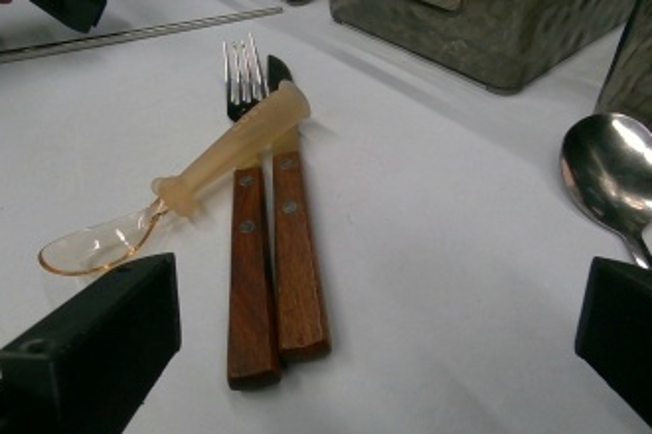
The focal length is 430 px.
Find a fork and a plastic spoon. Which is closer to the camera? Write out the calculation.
Fork: at (245, 245), depth: about 15.9 cm
Plastic spoon: at (212, 164), depth: about 18.7 cm
Comparison: 15.9 < 18.7
Closer to the camera: fork
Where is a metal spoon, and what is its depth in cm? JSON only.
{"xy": [611, 168], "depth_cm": 15.9}
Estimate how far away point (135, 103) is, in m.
0.254
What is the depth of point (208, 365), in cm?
14.0
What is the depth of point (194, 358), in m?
0.142
